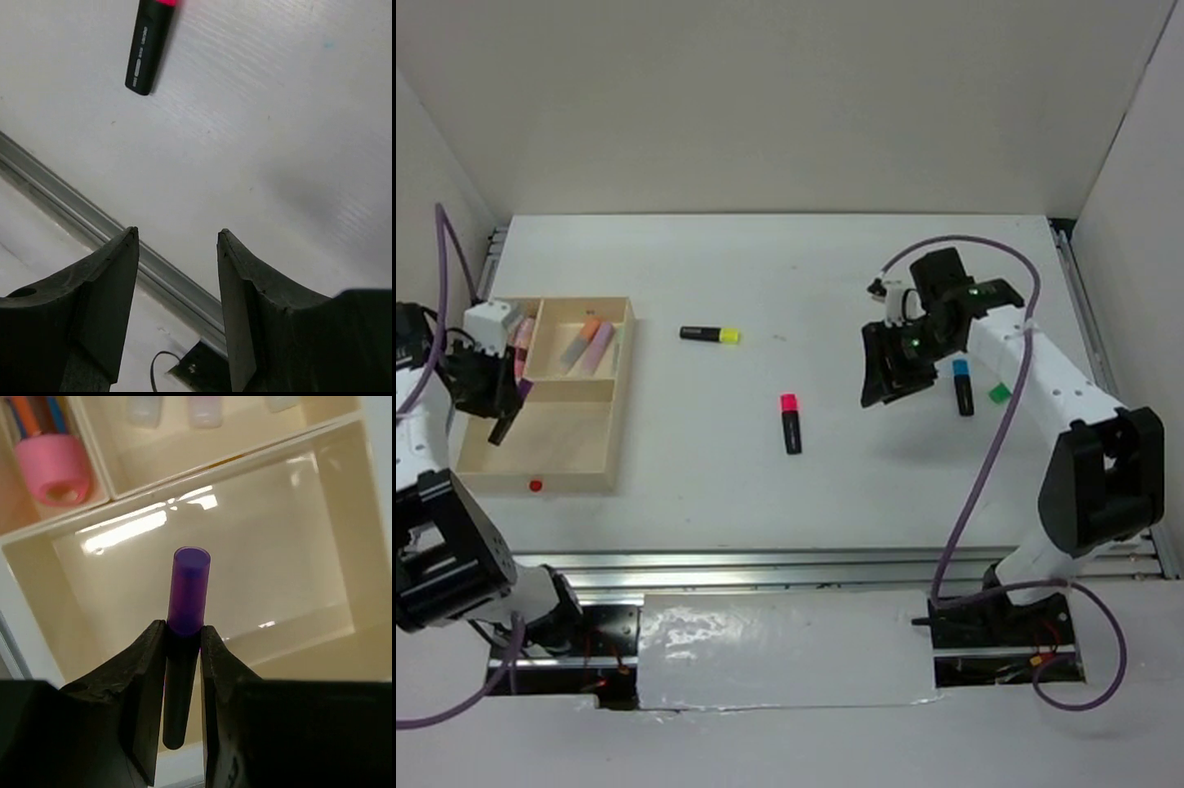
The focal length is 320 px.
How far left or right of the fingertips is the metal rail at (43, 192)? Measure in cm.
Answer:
18.5 cm left
